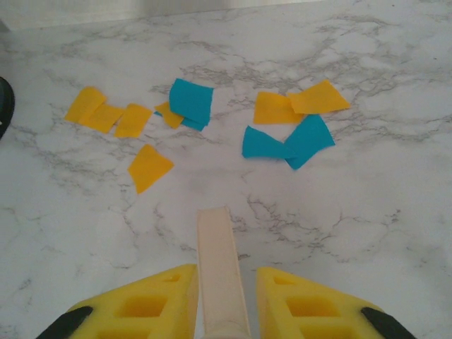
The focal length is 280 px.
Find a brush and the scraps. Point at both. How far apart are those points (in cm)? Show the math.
Brush: at (221, 261), depth ≈ 8.6 cm
Scraps: at (191, 102), depth ≈ 36.1 cm
Offset across the image ≈ 12.5 cm
Depth offset = 36.1 - 8.6 = 27.5 cm
Total distance = √(offset across the image² + depth offset²) = √(12.5² + 27.5²) = 30.2 cm
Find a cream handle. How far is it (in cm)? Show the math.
Location: (215, 240)
Opposite edges: (199, 275), (239, 272)
Span in the image = √((239 - 199)² + (275 - 272)²) = 40 px
Real span ≈ 1.2 cm
Depth = focal length × real span / span in the image = 280 × 1.2 / 40 = 8.4 cm
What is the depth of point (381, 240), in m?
0.257
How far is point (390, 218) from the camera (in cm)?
26.5
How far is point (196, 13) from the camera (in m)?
0.458
